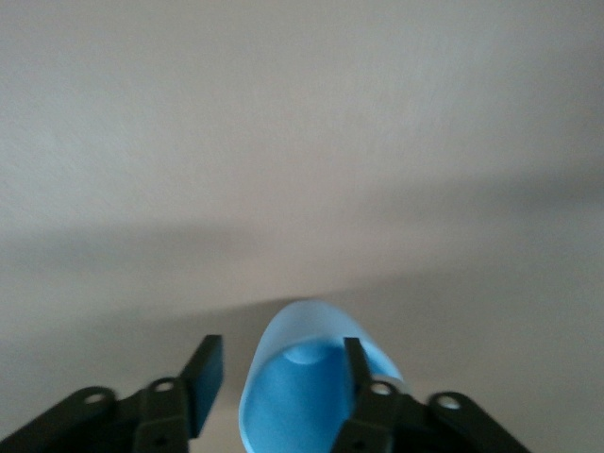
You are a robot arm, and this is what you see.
Tell me the sideways distance I'd have to cover to line up with the blue cup located at x=296, y=398. (in millimetres) Right 5 mm
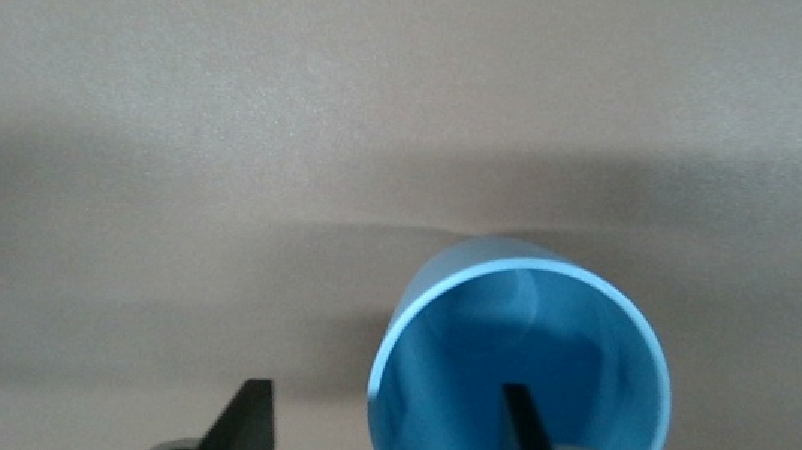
Tell me the sideways distance I'd have to cover to line up with the blue cup located at x=499, y=310. (in millimetres) Right 44 mm
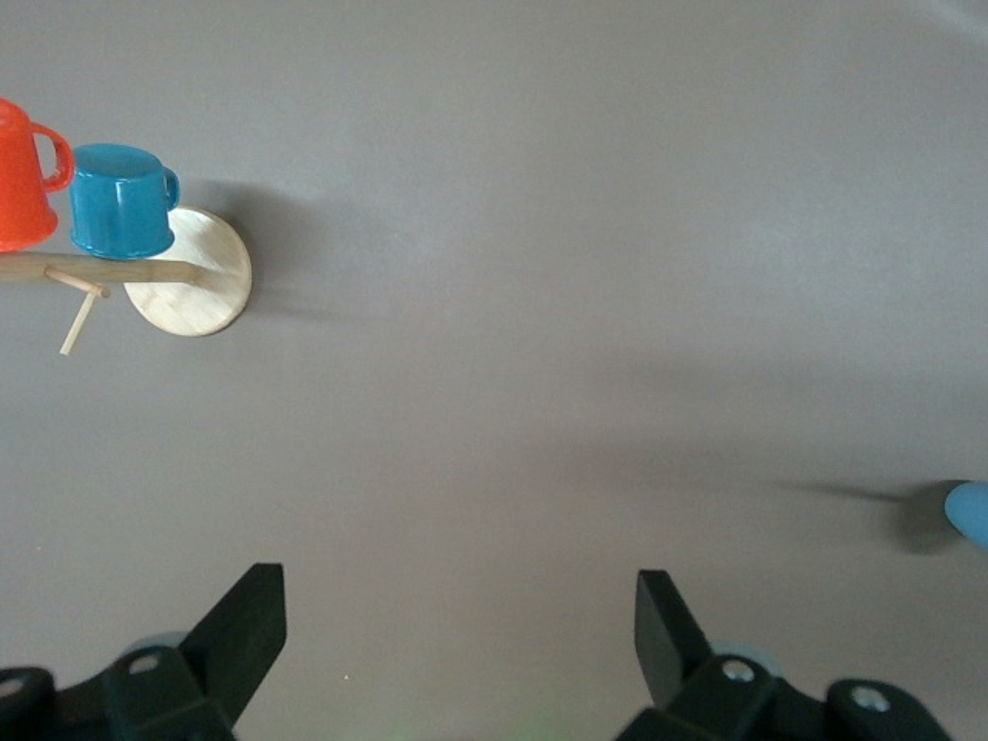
Tell me the sideways distance I'd have to cover to line up with the blue cup located at x=121, y=192. (in millimetres) Left 278 mm
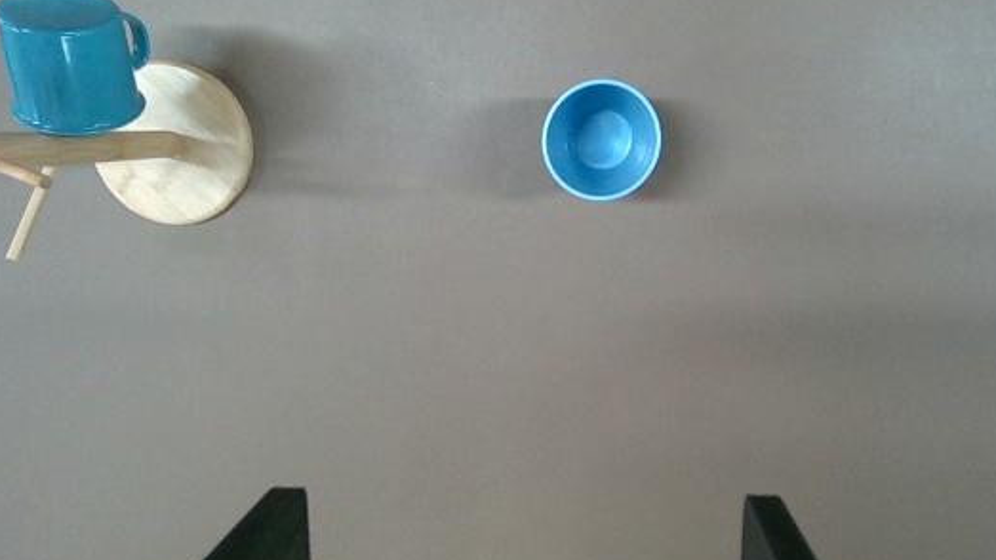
Tell me the sideways distance I'd have to cover to line up with the blue cup located at x=75, y=50. (in millimetres) Left 289 mm
